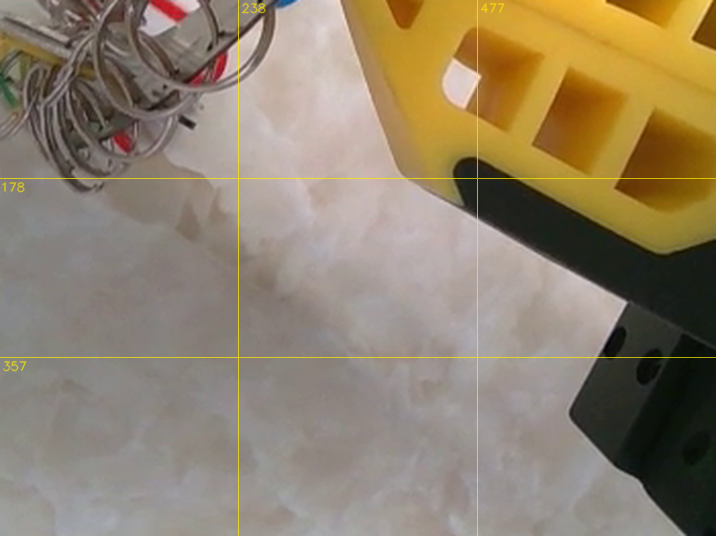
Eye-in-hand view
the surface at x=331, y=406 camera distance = 33.9 cm
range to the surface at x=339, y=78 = 28.0 cm
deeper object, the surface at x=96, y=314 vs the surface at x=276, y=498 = The surface at x=276, y=498
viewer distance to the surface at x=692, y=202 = 9.0 cm
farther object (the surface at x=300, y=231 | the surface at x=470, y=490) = The surface at x=470, y=490
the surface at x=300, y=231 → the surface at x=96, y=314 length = 7.7 cm
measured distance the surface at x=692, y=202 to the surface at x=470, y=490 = 32.1 cm
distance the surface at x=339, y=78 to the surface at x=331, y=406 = 13.6 cm
